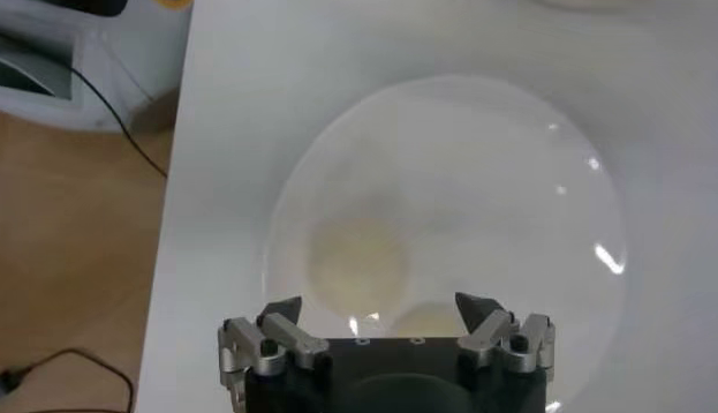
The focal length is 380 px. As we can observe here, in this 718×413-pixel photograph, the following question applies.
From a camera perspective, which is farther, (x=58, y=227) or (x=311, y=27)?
(x=58, y=227)

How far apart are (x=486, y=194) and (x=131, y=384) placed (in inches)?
46.73

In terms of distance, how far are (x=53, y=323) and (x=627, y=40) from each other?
1.38 meters

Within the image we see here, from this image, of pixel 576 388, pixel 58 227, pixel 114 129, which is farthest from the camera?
pixel 58 227

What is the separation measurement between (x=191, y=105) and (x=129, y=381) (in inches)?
43.40

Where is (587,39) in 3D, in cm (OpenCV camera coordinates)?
(20.6, -15.0, 34.0)

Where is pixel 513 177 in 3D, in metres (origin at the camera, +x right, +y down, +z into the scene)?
(0.133, -0.025, 0.326)

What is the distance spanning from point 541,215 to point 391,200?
137mm

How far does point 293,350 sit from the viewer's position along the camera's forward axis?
0.15 meters

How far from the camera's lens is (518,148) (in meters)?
0.32

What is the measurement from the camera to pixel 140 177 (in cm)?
104.2

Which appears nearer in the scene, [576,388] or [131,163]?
[576,388]

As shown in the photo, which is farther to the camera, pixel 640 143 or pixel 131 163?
pixel 131 163

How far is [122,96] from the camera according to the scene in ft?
2.58

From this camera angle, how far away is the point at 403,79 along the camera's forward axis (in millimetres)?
317

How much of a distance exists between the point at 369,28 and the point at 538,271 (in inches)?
10.11

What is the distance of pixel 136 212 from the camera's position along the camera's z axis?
1050mm

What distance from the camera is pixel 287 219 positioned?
11.99 inches

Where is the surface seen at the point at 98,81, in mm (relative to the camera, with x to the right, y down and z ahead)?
(-527, -253, 774)

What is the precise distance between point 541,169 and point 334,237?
0.612 feet

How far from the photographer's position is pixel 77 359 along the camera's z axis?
105.2 centimetres

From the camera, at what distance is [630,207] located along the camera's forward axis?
14.00 inches

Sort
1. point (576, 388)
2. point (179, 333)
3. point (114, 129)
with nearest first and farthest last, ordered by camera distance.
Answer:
point (179, 333) < point (576, 388) < point (114, 129)
